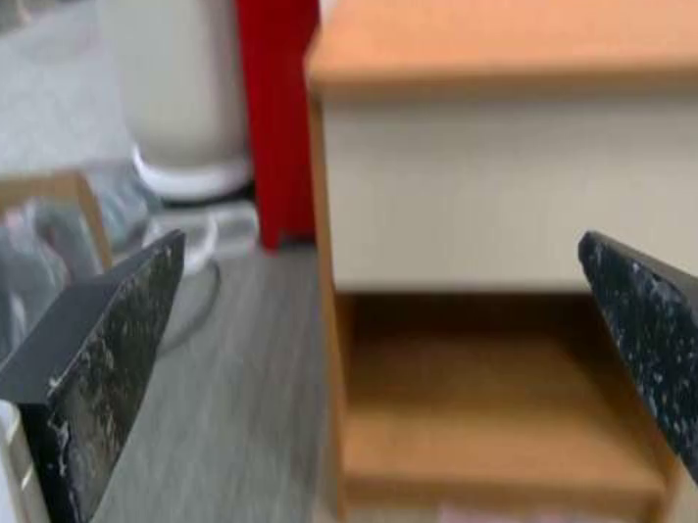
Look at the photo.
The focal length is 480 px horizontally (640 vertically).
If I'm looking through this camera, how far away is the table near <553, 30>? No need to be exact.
Somewhere near 17 in.
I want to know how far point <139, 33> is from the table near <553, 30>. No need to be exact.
Approximately 32 in.
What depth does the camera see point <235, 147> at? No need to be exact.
Roughly 43 in from the viewpoint.
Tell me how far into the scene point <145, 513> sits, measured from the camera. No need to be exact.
25 in, roughly.
